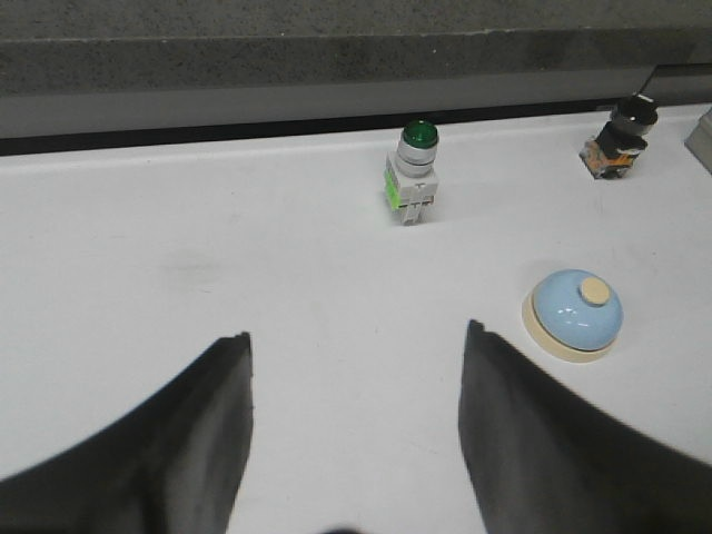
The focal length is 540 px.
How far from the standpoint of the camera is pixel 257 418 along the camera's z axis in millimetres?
314

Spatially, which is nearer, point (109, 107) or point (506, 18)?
point (109, 107)

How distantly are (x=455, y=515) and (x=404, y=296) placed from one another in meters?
0.14

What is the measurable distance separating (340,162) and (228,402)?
1.215ft

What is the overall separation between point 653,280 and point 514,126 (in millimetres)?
187

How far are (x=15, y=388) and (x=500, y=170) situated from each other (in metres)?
0.39

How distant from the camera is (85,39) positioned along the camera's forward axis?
0.35m

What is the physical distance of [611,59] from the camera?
489mm

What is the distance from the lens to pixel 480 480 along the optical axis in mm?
103

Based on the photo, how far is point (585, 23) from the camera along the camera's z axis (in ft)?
1.50

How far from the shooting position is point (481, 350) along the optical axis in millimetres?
107

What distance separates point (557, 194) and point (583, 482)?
1.407 feet

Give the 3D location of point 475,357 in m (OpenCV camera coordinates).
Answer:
(0.024, 0.023, 0.109)

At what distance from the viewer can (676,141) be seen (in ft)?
1.76

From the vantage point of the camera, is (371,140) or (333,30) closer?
(333,30)

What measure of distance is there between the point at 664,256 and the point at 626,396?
142 mm

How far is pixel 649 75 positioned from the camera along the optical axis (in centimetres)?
54.4

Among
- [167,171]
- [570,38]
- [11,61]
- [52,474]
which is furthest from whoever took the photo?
[570,38]

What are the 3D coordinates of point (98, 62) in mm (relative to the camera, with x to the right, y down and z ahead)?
(-170, -118, 362)

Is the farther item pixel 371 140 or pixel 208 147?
pixel 371 140

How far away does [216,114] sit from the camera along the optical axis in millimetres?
439

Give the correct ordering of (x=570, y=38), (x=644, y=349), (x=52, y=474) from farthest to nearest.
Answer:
(x=570, y=38) > (x=644, y=349) > (x=52, y=474)

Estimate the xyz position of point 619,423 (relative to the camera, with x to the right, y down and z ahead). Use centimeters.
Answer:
(3.8, 2.6, 8.0)
